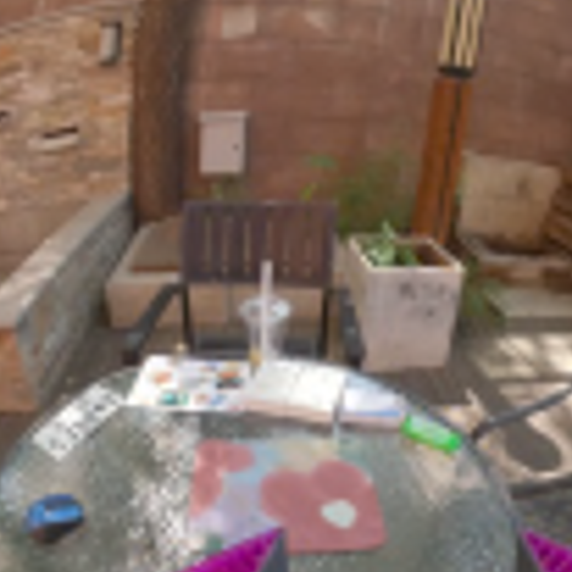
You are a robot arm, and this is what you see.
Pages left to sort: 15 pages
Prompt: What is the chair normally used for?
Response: Sitting on

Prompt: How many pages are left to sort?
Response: 15 pages

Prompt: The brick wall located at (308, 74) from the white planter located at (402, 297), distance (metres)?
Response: 2.09 meters

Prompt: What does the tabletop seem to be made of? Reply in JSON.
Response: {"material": "glass"}

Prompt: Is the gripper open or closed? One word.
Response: Open

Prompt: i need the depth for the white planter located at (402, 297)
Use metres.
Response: 1.98 meters

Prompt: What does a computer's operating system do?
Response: It manages the computer's hardware and lets other programs run.

